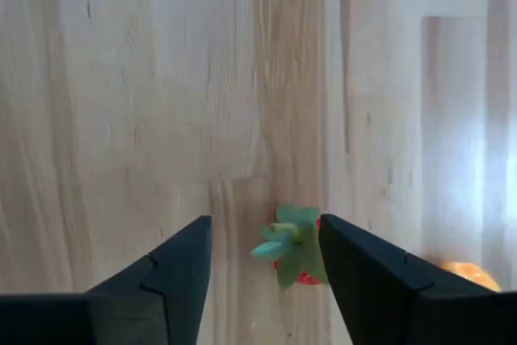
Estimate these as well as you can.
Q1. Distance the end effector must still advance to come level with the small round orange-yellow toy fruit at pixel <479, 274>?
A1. roughly 3.8 centimetres

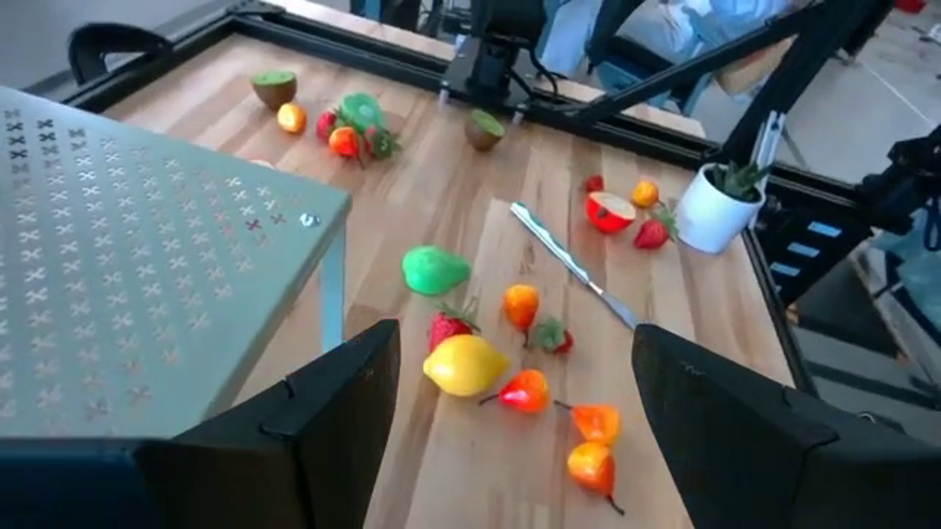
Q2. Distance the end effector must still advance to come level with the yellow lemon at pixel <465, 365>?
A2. roughly 19.1 centimetres

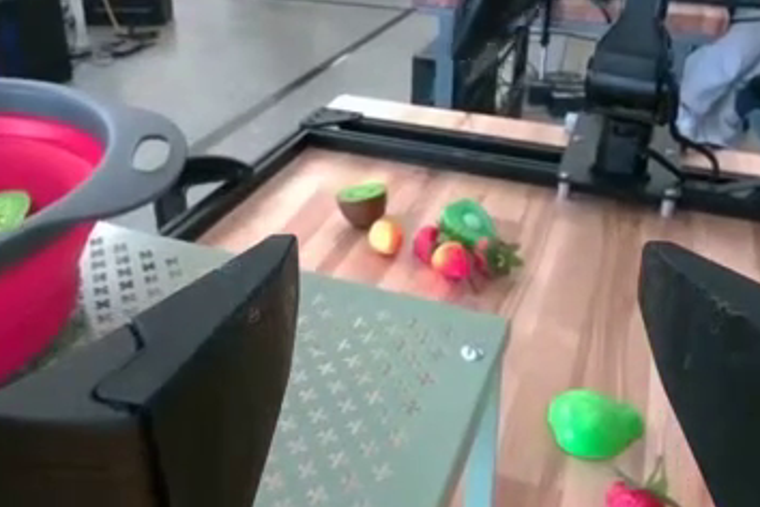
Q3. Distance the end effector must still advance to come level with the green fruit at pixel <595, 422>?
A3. roughly 25.3 centimetres

